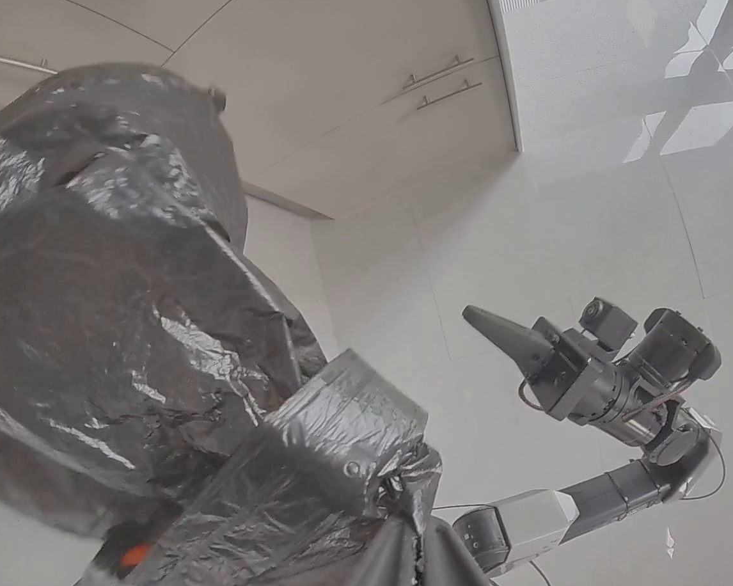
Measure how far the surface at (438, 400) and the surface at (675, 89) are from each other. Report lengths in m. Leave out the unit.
1.23
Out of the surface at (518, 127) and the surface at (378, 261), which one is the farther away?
surface at (378, 261)
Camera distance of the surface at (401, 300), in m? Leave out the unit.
1.06
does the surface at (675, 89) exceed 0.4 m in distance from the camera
yep
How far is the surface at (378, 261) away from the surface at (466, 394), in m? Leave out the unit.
0.51
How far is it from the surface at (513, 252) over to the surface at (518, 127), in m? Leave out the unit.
0.35
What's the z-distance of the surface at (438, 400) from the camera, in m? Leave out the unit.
0.98
